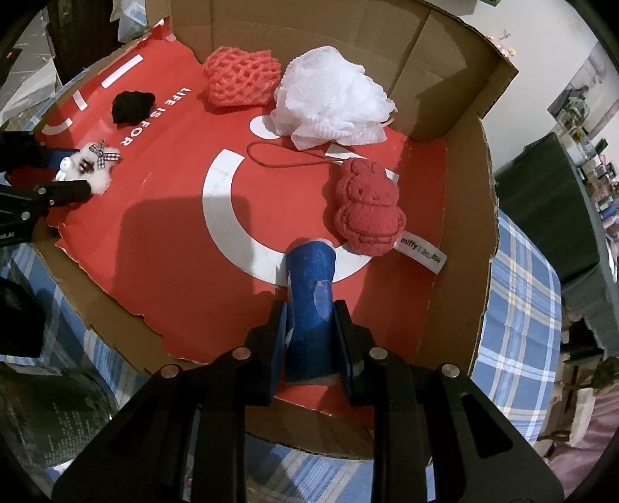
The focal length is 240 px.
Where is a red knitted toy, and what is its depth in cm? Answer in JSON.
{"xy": [367, 209], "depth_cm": 13.8}
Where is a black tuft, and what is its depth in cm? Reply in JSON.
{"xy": [131, 106], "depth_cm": 14.5}
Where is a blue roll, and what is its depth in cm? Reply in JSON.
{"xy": [312, 286], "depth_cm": 11.7}
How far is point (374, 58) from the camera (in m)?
0.156
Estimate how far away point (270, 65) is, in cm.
15.9
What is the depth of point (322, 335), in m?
0.103
